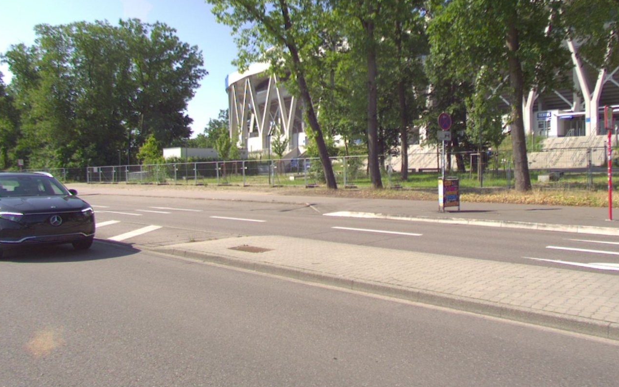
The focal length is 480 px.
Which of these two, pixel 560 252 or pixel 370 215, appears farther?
pixel 370 215

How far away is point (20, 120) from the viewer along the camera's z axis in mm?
76015

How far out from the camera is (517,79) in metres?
19.5

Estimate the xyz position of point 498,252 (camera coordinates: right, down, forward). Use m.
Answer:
(3.64, 1.09, 9.22)

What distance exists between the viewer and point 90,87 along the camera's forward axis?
6876 centimetres

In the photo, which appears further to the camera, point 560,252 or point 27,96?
point 27,96

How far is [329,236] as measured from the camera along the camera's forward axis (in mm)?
12202

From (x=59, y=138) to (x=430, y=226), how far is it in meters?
67.4

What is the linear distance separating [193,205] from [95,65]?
52.1m

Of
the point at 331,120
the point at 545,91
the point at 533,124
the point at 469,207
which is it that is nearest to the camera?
the point at 469,207

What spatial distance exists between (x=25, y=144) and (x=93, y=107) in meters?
15.2

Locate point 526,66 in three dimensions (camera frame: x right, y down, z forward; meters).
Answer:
(10.00, -5.68, 21.71)

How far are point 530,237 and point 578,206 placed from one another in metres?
6.89

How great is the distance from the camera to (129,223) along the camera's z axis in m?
16.5

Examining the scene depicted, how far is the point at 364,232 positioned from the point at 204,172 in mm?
49874

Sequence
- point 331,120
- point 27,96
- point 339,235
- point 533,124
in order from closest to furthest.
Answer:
point 339,235 < point 331,120 < point 533,124 < point 27,96

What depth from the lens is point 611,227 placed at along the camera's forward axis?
11843 mm

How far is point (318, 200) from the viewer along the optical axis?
24076 millimetres

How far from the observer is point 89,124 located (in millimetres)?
69165

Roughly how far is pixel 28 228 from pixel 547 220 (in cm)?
1290

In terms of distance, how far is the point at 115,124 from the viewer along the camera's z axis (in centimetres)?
7496

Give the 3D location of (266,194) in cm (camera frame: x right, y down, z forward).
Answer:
(-259, 8, 2979)

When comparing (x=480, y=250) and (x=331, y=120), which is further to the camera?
(x=331, y=120)
